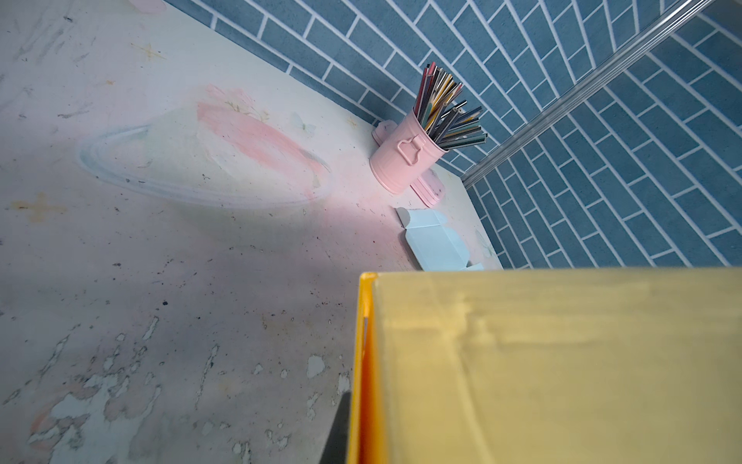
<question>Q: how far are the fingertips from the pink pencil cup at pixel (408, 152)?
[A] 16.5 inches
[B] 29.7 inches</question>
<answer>A</answer>
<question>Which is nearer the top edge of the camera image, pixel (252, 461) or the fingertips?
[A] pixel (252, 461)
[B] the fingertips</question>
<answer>B</answer>
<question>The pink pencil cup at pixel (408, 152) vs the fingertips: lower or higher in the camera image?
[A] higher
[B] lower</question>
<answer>A</answer>
